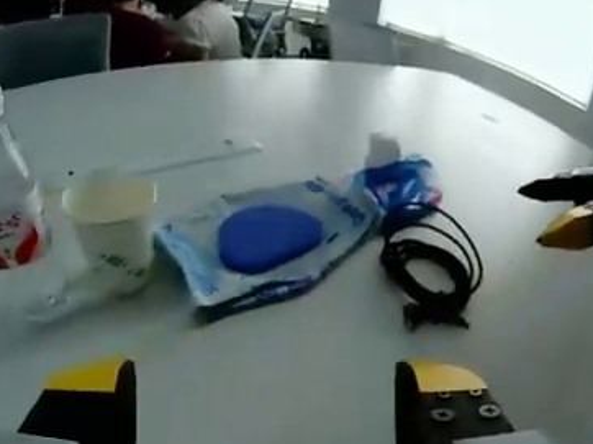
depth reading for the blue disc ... 32cm.
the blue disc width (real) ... 10cm.
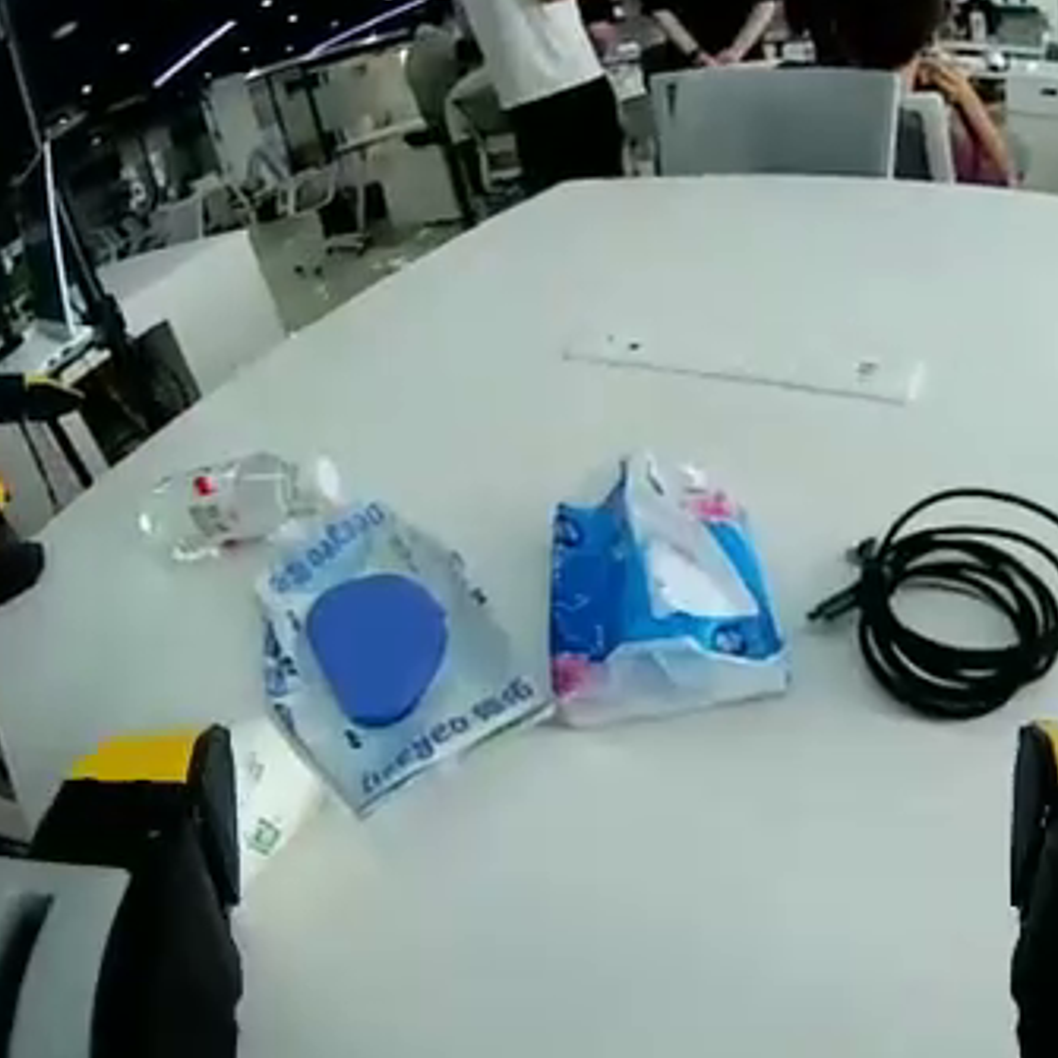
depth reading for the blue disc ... 35cm.
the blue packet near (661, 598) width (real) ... 11cm.
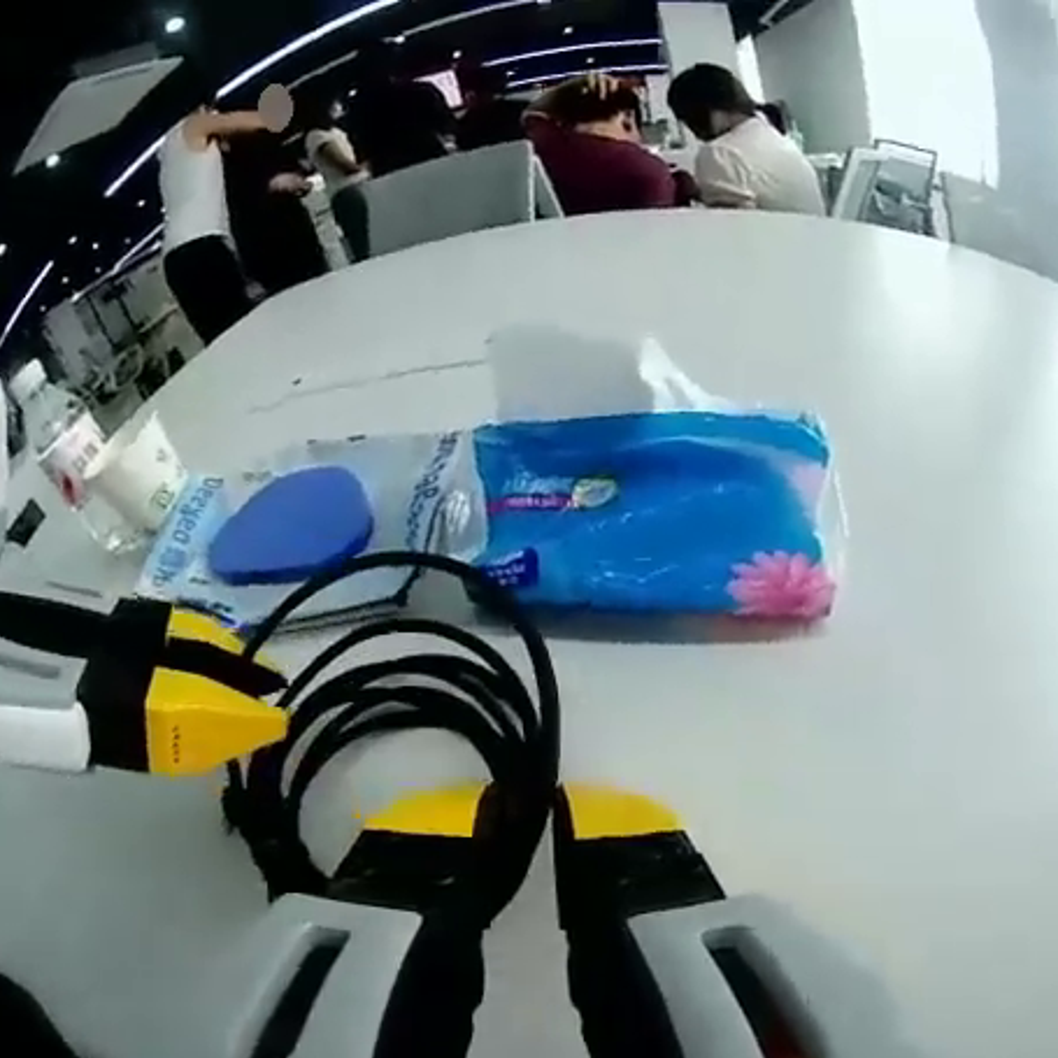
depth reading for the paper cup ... 25cm.
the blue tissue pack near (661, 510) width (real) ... 7cm.
